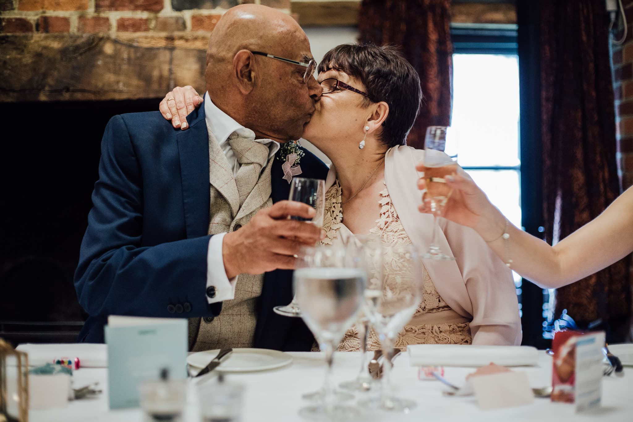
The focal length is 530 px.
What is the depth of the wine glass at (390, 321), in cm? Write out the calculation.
Endpoints: (398, 245), (387, 410)
Actual span ≈ 25.9 cm
Span in pixels = sqrt((398 - 387)^2 + (410 - 245)^2) = 165 px
Depth = focal length * actual span / span in pixels = 530 * 25.9 / 165 = 83.2 cm
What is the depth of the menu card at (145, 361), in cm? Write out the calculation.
Endpoints: (133, 316), (133, 407)
Actual span ≈ 14.3 cm
Span in pixels = 407 - 316 = 91 px
Depth = focal length * actual span / span in pixels = 530 * 14.3 / 91 = 83.3 cm
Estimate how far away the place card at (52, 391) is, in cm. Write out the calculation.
Endpoints: (28, 391), (71, 391)
Actual span ≈ 6.5 cm
Span in pixels = 71 - 28 = 43 px
Depth = focal length * actual span / span in pixels = 530 * 6.5 / 43 = 80.1 cm
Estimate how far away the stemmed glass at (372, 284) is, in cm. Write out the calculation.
Endpoints: (366, 235), (356, 391)
Actual span ≈ 26.1 cm
Span in pixels = sqrt((366 - 356)^2 + (391 - 235)^2) = 156 px
Depth = focal length * actual span / span in pixels = 530 * 26.1 / 156 = 88.7 cm
